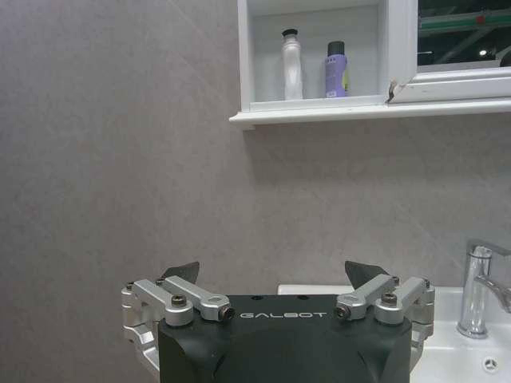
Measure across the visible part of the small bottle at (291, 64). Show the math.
True size ≈ 14.5 cm
Opposite edges: (290, 29), (293, 99)
Size in pixels = √((293 − 290)² + (99 − 29)²) = 70 px
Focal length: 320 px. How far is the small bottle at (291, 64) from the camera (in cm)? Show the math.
Distance = focal length × true size / size in pixels = 320 × 14.5 / 70 = 66.3 cm
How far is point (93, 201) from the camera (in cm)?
81.4
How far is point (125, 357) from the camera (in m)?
0.847
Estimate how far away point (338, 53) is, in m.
0.633
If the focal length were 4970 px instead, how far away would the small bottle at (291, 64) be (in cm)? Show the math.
Distance = focal length × true size / size in pixels = 4970 × 14.5 / 70 = 1029.5 cm
